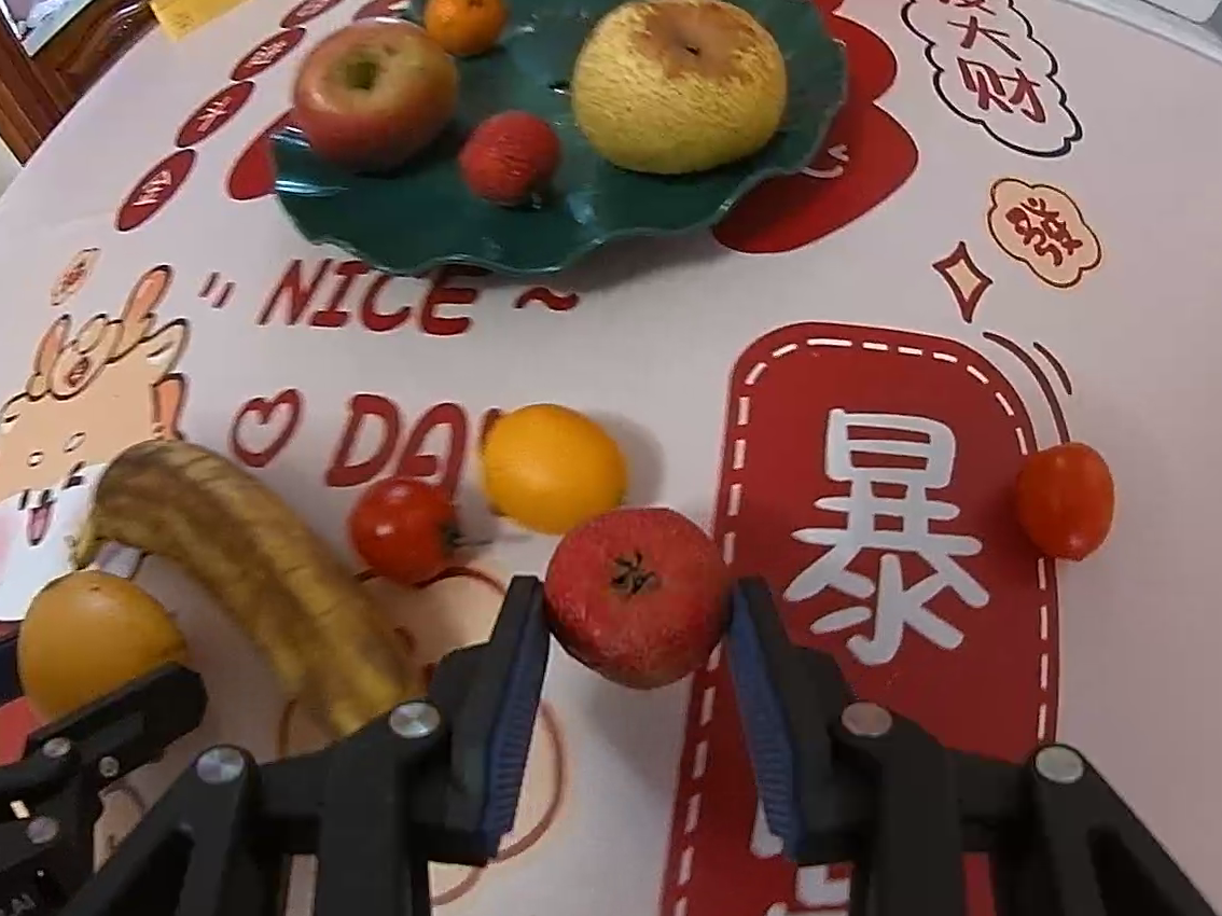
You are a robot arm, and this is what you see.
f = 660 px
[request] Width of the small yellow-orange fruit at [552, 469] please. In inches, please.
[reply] approx. 1.4 inches
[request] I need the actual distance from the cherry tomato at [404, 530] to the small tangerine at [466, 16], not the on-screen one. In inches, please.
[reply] approx. 9.6 inches
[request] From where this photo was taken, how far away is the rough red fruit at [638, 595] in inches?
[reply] approx. 4.3 inches
